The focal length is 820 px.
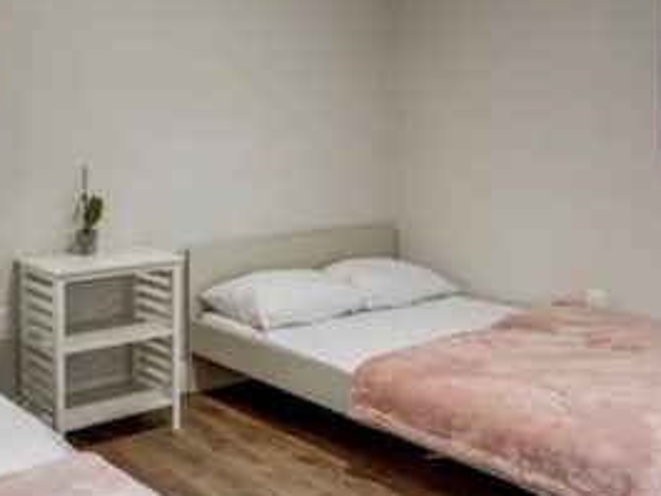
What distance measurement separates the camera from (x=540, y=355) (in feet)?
10.8

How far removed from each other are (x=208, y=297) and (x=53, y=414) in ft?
3.16

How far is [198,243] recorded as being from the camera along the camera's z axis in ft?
12.6

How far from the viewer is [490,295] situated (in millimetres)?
4498

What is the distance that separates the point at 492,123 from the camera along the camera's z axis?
14.3 feet

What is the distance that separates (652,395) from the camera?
287cm

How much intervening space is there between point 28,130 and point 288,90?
1.49m

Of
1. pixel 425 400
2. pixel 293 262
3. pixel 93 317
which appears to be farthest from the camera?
pixel 293 262

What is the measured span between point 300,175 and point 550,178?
3.92 ft

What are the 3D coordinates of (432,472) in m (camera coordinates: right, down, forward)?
(0.35, 0.81, 3.30)

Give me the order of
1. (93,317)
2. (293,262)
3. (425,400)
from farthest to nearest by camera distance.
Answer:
(293,262) > (93,317) > (425,400)

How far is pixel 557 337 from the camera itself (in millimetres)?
3521

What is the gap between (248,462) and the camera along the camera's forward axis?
326 cm

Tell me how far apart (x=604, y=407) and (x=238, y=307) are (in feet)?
5.08

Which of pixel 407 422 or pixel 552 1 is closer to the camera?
pixel 407 422

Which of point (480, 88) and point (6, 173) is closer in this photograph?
point (6, 173)

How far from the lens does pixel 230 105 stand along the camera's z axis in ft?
12.9

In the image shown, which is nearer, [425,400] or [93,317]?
[425,400]

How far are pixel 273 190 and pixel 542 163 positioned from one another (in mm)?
1302

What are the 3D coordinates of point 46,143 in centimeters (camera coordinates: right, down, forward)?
(-117, -43, 322)

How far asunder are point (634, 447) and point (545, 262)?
71.8 inches

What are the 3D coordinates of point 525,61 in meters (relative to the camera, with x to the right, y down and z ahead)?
(0.93, -0.93, 4.20)

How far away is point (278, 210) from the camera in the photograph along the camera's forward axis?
13.9 feet
